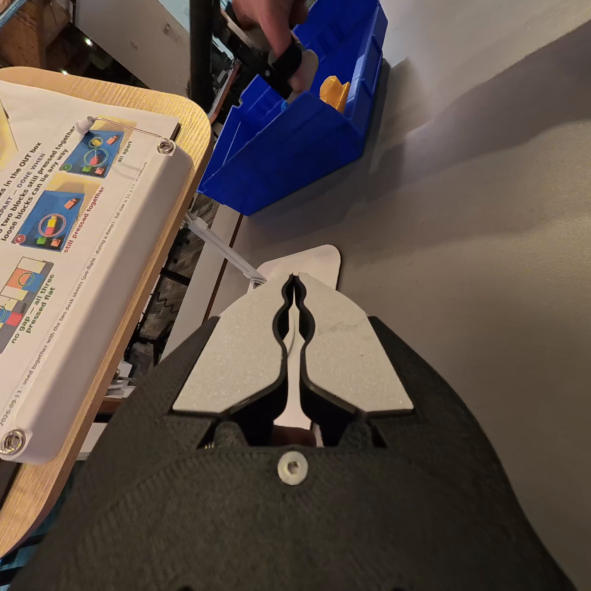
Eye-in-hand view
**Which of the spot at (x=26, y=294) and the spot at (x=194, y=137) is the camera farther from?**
The spot at (x=194, y=137), by depth.

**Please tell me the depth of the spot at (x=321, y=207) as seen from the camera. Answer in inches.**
I'd estimate 12.8 inches.

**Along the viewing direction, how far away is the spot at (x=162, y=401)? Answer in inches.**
The depth is 2.6 inches.

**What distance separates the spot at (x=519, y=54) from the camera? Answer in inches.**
Around 8.0 inches.

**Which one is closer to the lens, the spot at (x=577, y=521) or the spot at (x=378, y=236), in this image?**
Should be the spot at (x=577, y=521).

